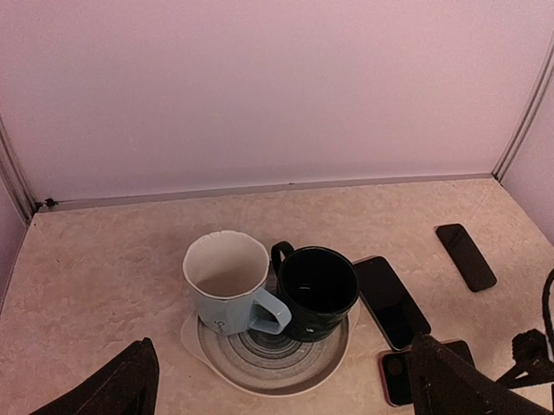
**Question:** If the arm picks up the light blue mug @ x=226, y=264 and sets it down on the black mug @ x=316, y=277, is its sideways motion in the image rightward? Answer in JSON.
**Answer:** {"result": "yes"}

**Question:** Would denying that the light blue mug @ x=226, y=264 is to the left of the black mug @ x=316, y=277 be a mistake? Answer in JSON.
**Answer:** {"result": "yes"}

